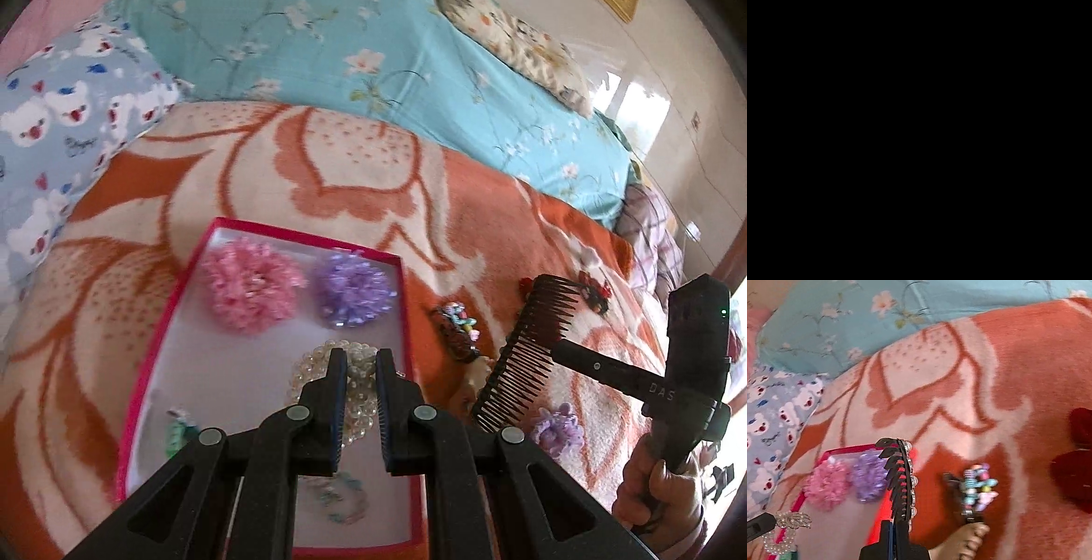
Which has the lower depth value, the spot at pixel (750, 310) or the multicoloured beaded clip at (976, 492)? multicoloured beaded clip at (976, 492)
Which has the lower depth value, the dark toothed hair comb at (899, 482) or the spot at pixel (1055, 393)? dark toothed hair comb at (899, 482)
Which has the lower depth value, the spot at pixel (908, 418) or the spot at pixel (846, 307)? spot at pixel (908, 418)
